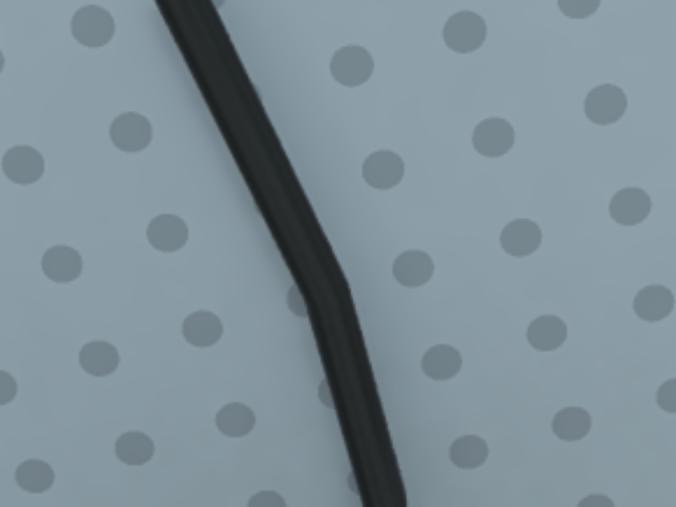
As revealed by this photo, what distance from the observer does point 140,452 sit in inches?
8.21

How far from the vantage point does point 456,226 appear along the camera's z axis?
0.649 feet

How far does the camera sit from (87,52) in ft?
0.61

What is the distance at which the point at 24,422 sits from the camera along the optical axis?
0.21 meters

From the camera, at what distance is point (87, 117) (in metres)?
0.19
